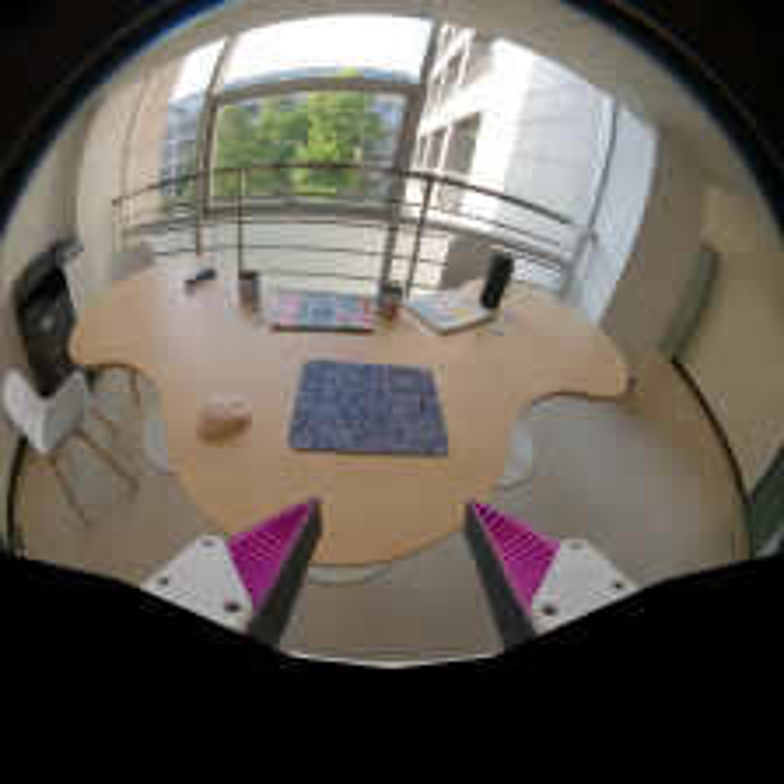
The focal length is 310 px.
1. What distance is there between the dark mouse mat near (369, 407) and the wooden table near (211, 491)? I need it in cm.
approx. 34.7 cm
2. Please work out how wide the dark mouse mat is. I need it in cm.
approx. 29.7 cm
